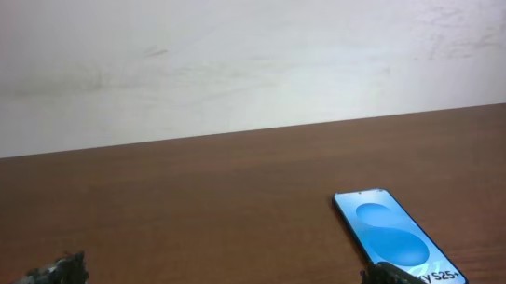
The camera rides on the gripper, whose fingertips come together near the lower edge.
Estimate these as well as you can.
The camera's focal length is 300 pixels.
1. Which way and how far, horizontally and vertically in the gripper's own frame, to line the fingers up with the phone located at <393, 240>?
To center the phone located at <393, 240> on the tool axis, the gripper moves 176 mm right and 142 mm down.
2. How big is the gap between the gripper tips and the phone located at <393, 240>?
The fingertips are 295 mm from the phone located at <393, 240>.
